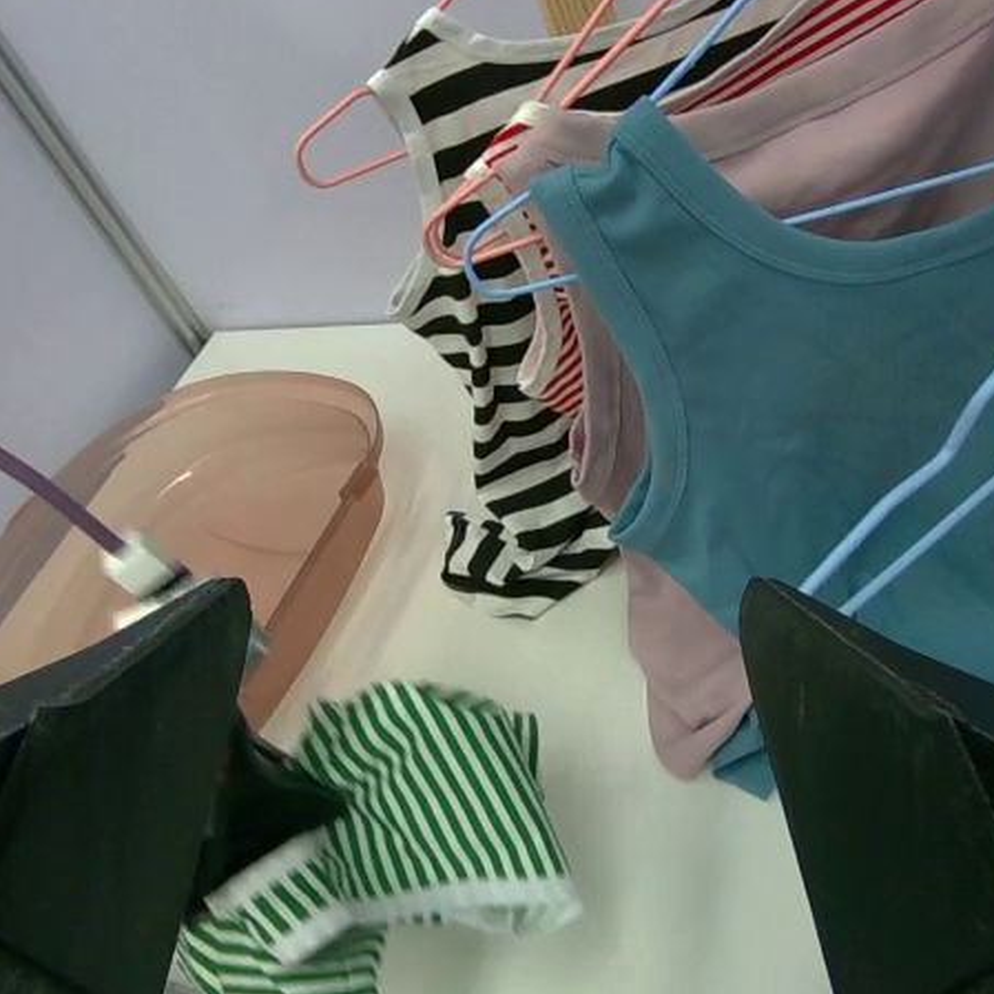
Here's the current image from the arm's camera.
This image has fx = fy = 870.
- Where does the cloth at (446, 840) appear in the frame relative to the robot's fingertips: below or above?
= below
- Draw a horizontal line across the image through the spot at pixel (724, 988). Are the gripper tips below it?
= no
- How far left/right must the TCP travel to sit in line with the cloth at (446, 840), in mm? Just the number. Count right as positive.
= -26
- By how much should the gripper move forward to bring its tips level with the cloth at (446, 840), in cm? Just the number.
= 5.6
